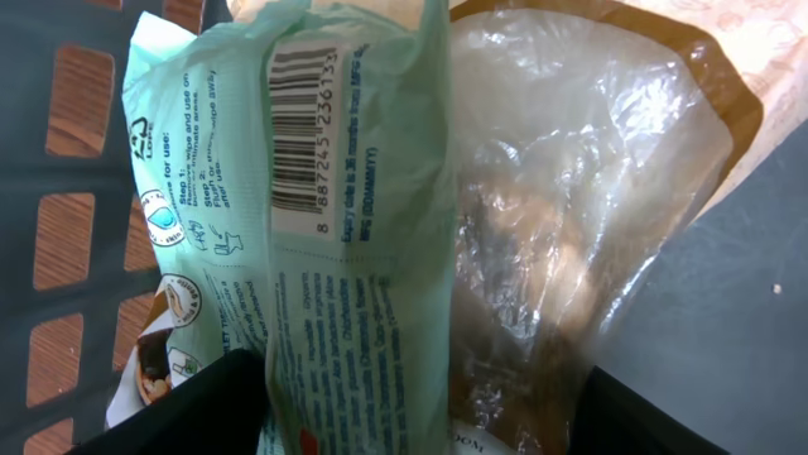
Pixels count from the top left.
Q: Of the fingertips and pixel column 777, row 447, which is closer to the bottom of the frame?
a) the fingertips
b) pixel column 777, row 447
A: b)
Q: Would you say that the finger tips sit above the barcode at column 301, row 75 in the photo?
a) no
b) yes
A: a)
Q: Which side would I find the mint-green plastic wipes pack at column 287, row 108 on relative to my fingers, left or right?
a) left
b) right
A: a)
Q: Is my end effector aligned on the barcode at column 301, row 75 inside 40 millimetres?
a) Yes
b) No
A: b)
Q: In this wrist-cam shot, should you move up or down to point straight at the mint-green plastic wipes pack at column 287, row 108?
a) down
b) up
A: b)
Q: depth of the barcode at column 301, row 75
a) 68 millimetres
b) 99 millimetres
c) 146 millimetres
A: a)
